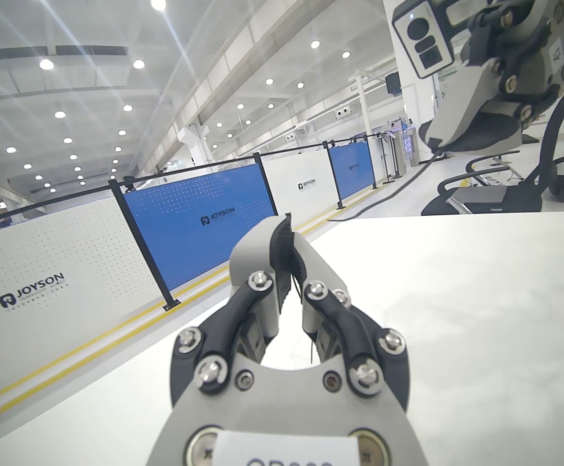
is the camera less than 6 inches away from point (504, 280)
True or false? False
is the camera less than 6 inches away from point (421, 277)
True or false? False
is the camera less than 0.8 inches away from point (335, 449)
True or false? False
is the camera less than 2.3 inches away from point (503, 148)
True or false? False
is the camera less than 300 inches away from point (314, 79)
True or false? True
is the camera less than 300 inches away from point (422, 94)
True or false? True
